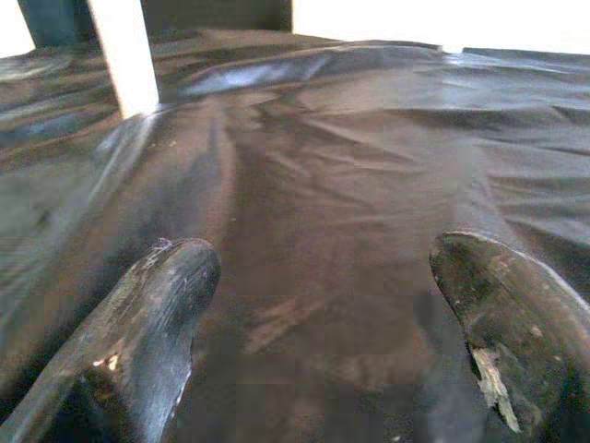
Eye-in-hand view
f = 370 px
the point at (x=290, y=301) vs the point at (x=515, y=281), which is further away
The point at (x=290, y=301)
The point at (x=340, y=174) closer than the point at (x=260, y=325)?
Nope
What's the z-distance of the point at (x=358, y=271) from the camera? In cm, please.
14.5 centimeters
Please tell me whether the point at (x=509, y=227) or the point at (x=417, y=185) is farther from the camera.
The point at (x=417, y=185)
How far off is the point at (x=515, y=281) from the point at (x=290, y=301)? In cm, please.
8.1 centimeters
